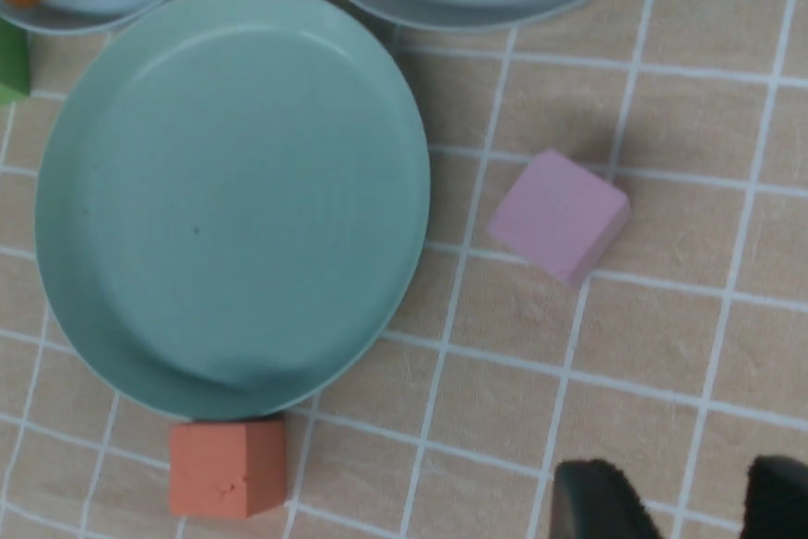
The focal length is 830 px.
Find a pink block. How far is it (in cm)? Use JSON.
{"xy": [561, 216], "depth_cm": 28.5}
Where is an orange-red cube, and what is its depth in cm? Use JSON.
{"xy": [225, 453], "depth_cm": 32.3}
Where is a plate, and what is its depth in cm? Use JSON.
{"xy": [233, 195], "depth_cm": 36.8}
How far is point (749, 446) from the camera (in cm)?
29.0
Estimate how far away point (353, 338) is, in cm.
33.7
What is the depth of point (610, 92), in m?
0.32
